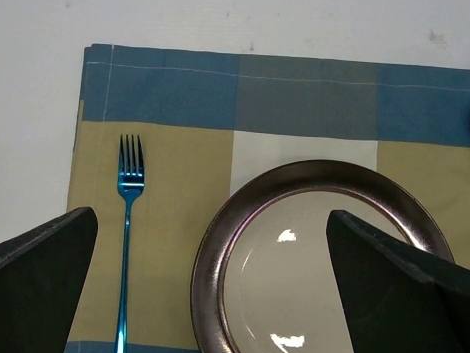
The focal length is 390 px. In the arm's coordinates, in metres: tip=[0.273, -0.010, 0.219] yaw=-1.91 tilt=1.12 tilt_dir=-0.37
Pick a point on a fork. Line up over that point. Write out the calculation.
Fork: pixel (124, 265)
Going straight down, the gripper lands at: (208, 242)
Error right in the image ~ -0.072 m
Error up in the image ~ -0.018 m
Image right, in the arm's axes = (cos(yaw), sin(yaw)) = (cos(-1.91), sin(-1.91)) = (-0.333, -0.943)
Image up, in the arm's axes = (-sin(yaw), cos(yaw)) = (0.943, -0.333)
Move = error right * image right + error up * image up = -0.072 * (-0.333, -0.943) + (-0.018) * (0.943, -0.333) = (0.007, 0.074) m
Goal = tip + move = (0.273, -0.010) + (0.007, 0.074) = (0.280, 0.064) m
Length of the move = sqrt(0.007**2 + 0.074**2) = 0.074 m
Already lined up (within 0.02 m)? 0.074 >= 0.02, so no
